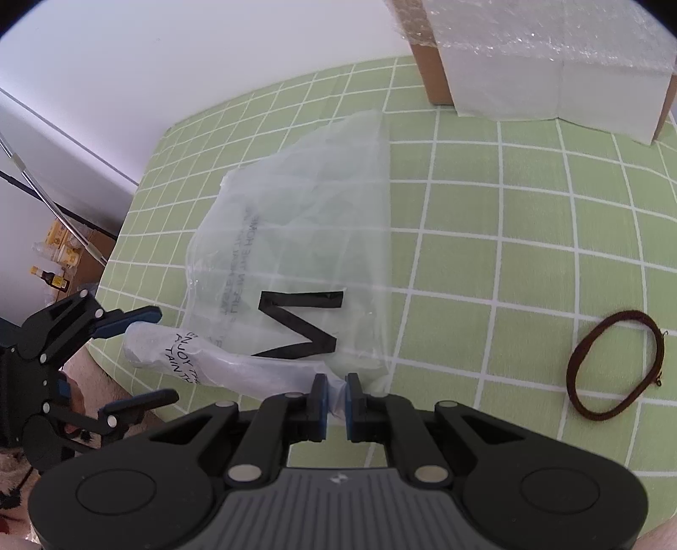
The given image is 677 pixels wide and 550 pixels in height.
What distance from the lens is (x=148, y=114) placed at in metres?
0.369

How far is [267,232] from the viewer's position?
0.768 ft

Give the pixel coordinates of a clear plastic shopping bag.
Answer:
(296, 262)

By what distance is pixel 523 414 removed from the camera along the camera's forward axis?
147mm

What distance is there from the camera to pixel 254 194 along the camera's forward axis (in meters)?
0.248

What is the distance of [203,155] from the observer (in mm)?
291

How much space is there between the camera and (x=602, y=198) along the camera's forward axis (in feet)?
0.473

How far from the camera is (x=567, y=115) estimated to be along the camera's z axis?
5.99 inches

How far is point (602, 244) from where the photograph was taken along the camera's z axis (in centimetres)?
14.2

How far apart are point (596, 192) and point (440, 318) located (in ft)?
0.452

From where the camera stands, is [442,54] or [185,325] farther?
[185,325]

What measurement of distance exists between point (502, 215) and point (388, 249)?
0.076 metres

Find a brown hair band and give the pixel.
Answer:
[613,364]

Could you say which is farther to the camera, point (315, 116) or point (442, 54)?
point (315, 116)

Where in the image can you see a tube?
(203,359)

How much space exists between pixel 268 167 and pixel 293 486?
9.89 inches

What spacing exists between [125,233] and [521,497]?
447 millimetres

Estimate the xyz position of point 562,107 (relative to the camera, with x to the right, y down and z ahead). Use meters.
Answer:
(0.152, -0.132, 0.147)

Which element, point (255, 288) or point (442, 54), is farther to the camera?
point (255, 288)

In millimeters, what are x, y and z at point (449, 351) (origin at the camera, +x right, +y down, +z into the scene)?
(60, 30, 170)
